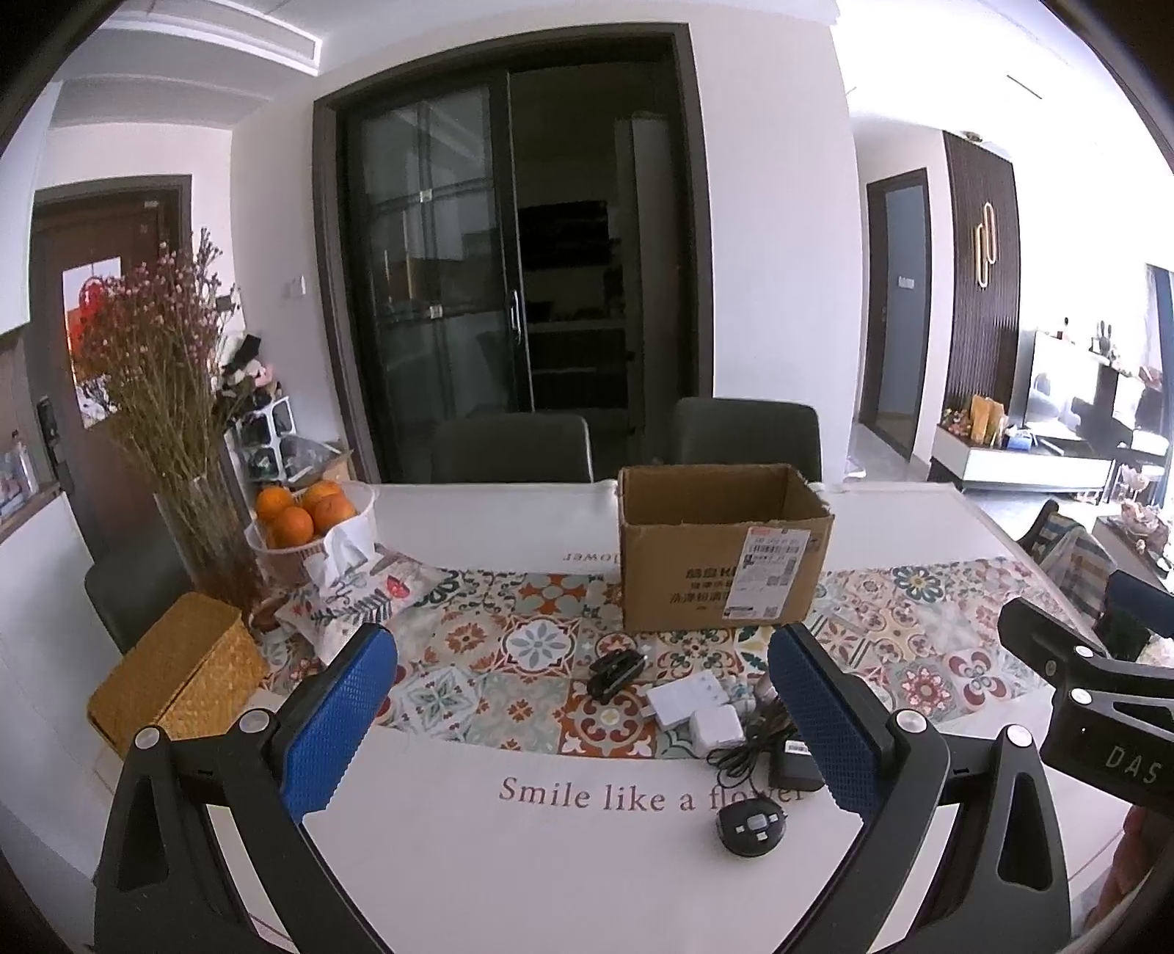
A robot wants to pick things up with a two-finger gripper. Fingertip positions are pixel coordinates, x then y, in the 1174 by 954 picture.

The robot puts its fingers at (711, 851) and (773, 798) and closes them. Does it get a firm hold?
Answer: Yes

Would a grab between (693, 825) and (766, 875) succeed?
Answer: No

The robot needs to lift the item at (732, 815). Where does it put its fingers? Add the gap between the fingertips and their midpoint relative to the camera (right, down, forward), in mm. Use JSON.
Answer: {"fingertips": [[708, 809], [786, 851]], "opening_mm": 82, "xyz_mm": [139, 279, 285]}

